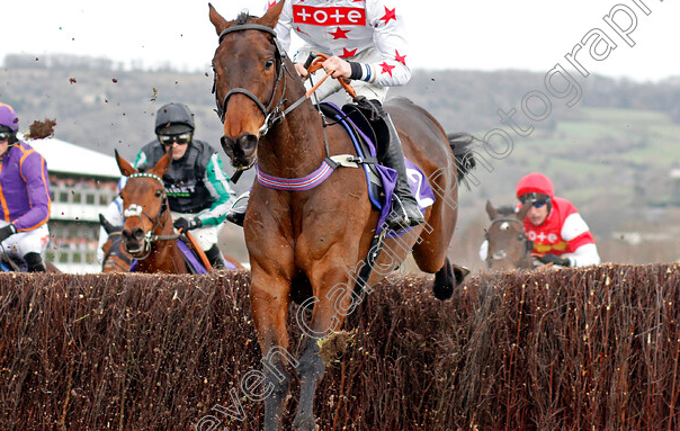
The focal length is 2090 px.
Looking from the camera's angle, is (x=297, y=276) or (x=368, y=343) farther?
(x=368, y=343)

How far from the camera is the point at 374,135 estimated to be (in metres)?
11.3

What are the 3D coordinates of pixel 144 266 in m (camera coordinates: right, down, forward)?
(-1.59, 0.41, 17.05)

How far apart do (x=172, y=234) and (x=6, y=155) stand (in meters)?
2.12

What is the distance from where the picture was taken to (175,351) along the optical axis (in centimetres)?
1191

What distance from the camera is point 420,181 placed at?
11842 millimetres

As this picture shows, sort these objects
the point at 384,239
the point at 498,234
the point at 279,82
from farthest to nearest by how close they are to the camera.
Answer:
the point at 498,234 > the point at 384,239 > the point at 279,82

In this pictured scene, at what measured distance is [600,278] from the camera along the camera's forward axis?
12.0 metres

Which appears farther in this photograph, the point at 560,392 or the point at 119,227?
the point at 119,227

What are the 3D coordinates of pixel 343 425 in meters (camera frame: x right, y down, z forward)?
(0.02, 1.20, 11.91)

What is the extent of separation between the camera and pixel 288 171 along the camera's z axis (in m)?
9.90

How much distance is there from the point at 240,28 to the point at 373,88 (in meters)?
3.33

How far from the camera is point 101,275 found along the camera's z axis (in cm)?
1192

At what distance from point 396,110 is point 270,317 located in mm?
3356

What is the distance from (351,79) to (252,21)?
61.1 inches

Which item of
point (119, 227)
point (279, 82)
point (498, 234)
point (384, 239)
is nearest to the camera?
point (279, 82)

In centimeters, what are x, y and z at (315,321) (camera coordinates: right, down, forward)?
(-11, 49, 972)

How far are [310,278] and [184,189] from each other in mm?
9516

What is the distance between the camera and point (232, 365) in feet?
39.2

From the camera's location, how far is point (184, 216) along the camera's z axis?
1859cm

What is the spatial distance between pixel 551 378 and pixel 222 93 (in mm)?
3629

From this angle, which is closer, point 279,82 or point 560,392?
point 279,82

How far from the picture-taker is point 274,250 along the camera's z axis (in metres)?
9.90
